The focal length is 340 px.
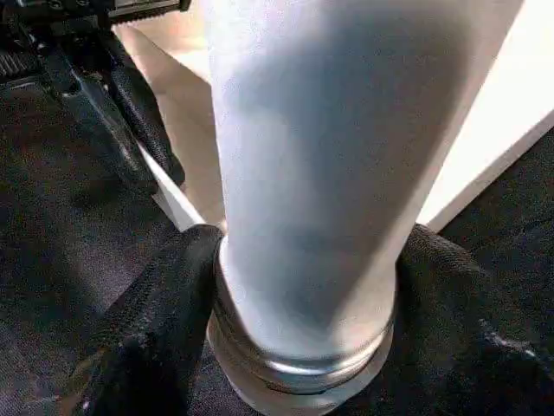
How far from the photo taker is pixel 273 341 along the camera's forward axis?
7.8 cm

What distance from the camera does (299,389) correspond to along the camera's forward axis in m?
0.08

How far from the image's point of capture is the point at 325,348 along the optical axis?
0.253 feet

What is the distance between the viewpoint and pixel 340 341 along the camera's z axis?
0.254 feet

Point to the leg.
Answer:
(321,157)

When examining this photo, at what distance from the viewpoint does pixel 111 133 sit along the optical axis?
16.2 cm
